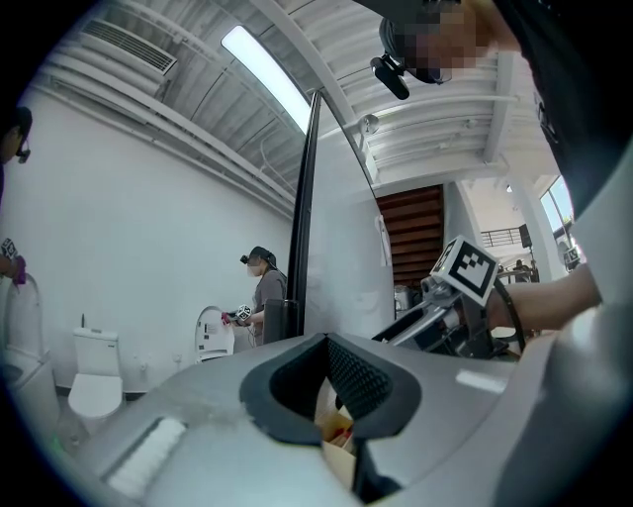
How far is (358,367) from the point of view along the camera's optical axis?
0.227 ft

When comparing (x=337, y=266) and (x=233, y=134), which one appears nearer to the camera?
(x=337, y=266)

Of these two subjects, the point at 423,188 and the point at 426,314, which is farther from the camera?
the point at 423,188

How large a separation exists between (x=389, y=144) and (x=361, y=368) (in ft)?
6.773

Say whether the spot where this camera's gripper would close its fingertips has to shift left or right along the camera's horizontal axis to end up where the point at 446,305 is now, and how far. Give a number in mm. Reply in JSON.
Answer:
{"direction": "right", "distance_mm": 139}

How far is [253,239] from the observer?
1.855 m

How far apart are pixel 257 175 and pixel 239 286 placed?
1.307 m

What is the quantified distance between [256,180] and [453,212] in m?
2.721

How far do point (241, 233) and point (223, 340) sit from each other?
123.4cm

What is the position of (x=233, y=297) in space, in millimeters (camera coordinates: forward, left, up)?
(1496, 951, -475)

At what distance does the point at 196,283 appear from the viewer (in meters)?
1.182

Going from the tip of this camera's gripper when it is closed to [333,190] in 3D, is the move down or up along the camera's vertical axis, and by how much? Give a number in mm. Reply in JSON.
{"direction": "up", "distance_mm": 182}

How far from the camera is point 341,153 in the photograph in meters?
0.368

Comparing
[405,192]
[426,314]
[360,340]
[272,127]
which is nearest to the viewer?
[360,340]

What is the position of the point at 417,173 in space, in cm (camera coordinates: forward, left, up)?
(149.6, -120.4, 99.5)

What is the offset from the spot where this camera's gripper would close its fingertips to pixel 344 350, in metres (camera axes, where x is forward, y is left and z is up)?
(-0.026, -0.008, -0.006)

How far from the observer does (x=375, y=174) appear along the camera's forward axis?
1.744 meters

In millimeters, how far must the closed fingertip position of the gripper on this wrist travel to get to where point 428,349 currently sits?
128

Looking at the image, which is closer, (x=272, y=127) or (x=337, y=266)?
(x=337, y=266)

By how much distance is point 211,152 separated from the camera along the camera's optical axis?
1171 mm

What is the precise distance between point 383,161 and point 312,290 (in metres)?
2.111

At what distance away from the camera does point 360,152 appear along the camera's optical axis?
4.568 feet

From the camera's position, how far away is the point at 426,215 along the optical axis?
200.1 cm

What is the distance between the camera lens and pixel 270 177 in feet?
5.844

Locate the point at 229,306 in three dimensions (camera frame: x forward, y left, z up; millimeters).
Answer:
(1433, 971, -560)

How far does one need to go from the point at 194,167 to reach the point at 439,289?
2150mm

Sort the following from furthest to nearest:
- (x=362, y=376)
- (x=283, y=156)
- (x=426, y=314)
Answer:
(x=283, y=156), (x=426, y=314), (x=362, y=376)
